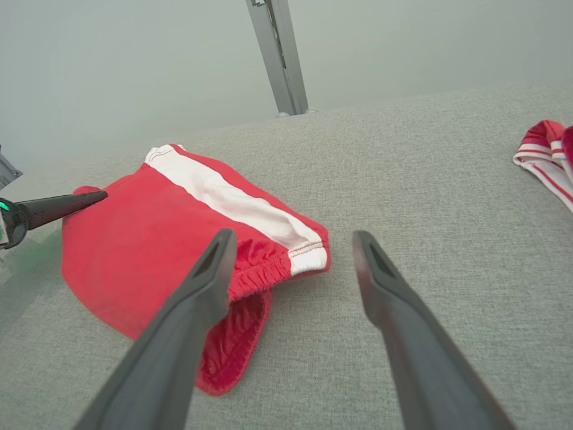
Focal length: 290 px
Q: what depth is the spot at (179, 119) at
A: 77.0 cm.
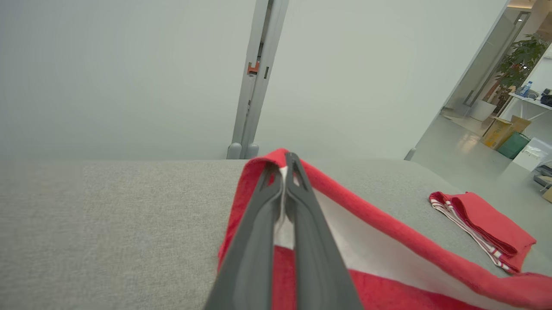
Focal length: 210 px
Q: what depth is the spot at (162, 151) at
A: 61.4 cm.
